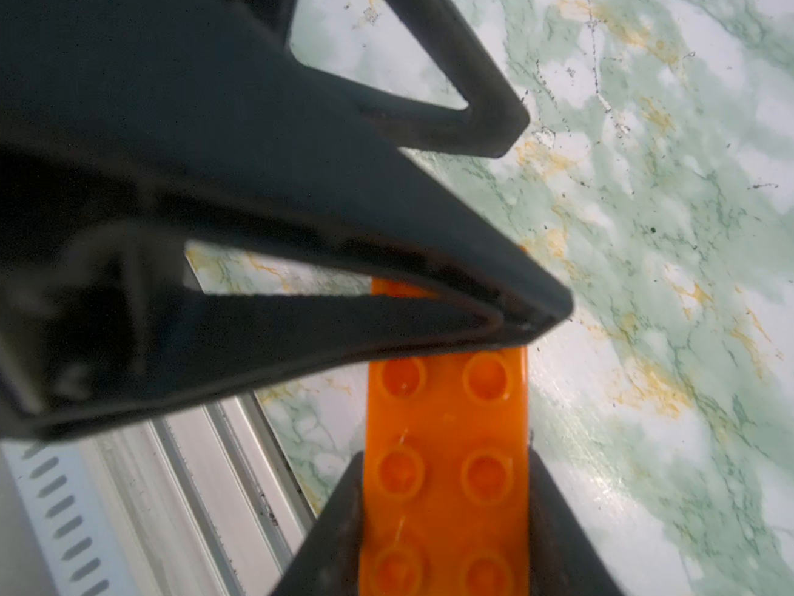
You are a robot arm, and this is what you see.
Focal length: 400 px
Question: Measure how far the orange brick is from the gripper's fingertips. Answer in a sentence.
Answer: The orange brick lies roughly 22 millimeters from the fingertips.

